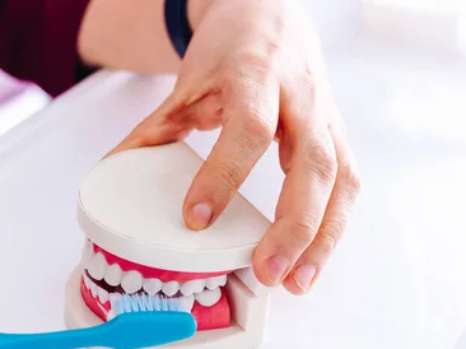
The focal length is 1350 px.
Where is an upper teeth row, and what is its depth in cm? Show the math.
Location: (141, 282)
Endpoints: (85, 266), (222, 285)
Size in the image = √((222 - 85)² + (285 - 266)²) = 138 px
Physical size ≈ 5.5 cm
Depth = focal length · physical size / size in the image = 1350 · 5.5 / 138 = 53.8 cm
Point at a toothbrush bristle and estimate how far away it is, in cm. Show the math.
Location: (143, 303)
Endpoints: (111, 305), (178, 303)
Size in the image = √((178 - 111)² + (305 - 303)²) = 67 px
Physical size ≈ 2.7 cm
Depth = focal length · physical size / size in the image = 1350 · 2.7 / 67 = 54.4 cm
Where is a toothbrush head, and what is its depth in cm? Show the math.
Location: (148, 321)
Endpoints: (111, 322), (195, 321)
Size in the image = √((195 - 111)² + (322 - 321)²) = 84 px
Physical size ≈ 3.3 cm
Depth = focal length · physical size / size in the image = 1350 · 3.3 / 84 = 53.0 cm
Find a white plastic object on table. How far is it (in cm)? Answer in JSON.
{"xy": [169, 247], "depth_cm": 51.8}
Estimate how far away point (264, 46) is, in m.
0.602
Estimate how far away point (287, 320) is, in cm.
56.4
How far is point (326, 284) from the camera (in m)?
0.581
